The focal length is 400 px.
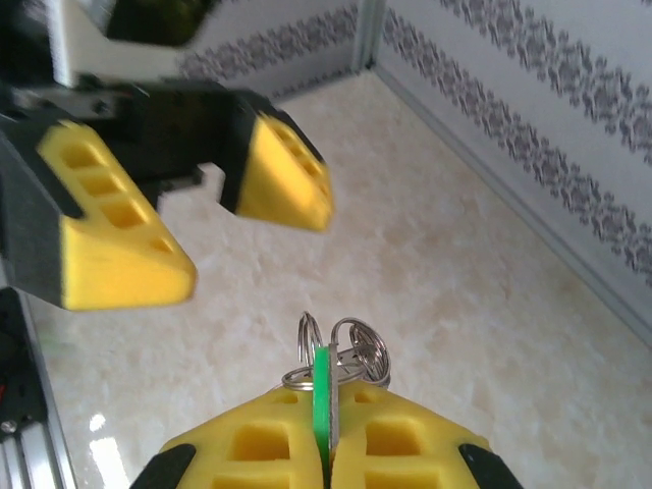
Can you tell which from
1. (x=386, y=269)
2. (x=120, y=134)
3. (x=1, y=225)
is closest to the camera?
(x=1, y=225)

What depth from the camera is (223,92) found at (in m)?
0.20

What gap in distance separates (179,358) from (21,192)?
442 millimetres

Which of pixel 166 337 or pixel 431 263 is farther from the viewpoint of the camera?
pixel 431 263

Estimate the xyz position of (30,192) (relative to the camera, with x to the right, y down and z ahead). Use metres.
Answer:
(-0.085, -0.016, 0.114)

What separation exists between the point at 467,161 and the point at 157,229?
676 millimetres

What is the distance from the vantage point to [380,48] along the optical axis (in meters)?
0.84

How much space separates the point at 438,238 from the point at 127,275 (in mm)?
559

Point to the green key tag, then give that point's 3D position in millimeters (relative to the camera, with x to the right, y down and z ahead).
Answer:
(322,392), at (-1, 26, 71)

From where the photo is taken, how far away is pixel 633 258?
562 mm

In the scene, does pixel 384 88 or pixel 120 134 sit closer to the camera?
pixel 120 134

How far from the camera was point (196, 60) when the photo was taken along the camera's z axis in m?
0.68

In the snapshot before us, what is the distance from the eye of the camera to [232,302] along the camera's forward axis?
0.56 m

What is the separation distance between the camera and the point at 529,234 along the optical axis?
2.089ft

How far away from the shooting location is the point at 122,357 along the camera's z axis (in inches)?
20.27

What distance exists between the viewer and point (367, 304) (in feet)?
1.86

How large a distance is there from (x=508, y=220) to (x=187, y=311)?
0.52 m

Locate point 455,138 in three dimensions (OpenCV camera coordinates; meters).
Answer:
(0.239, -0.204, 0.737)
